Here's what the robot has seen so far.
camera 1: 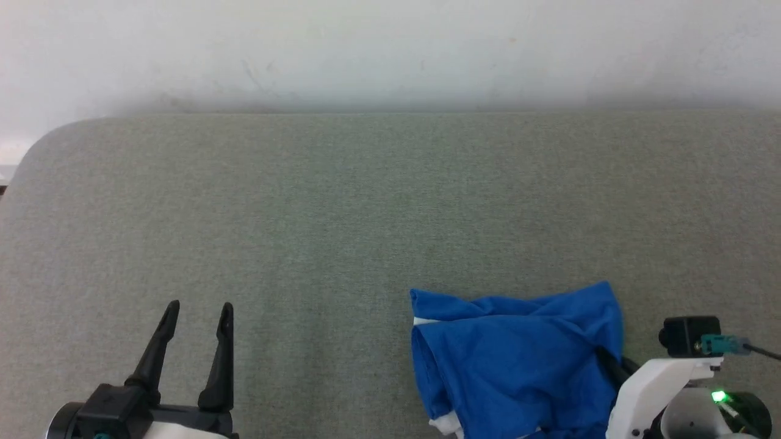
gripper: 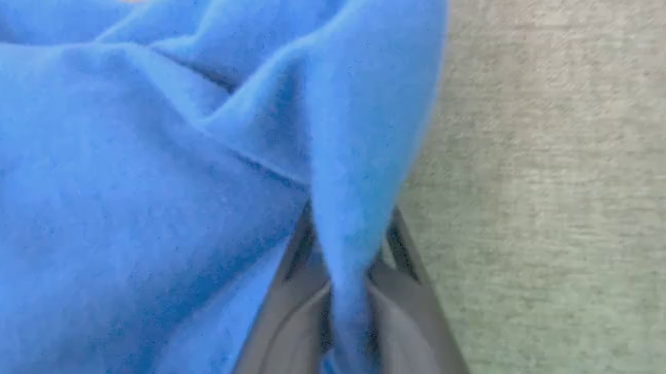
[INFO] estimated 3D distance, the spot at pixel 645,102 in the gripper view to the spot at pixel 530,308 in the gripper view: 54 millimetres
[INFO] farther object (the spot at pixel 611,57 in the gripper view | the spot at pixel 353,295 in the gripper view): the spot at pixel 611,57 in the gripper view
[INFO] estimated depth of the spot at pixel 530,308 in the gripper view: 112 millimetres
